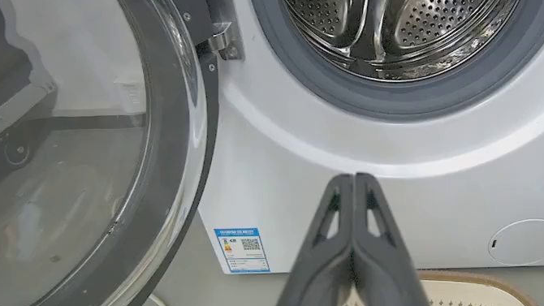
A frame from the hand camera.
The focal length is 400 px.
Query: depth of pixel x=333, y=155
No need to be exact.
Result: 53 cm
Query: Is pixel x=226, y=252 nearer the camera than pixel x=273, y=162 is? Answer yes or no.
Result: No
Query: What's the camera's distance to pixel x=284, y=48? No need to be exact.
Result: 46 cm
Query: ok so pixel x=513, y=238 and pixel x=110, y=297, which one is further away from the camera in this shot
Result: Pixel x=513, y=238
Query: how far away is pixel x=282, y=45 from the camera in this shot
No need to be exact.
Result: 46 cm
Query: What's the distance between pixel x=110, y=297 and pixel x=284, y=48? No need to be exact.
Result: 30 cm
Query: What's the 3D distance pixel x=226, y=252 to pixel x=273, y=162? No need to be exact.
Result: 20 cm
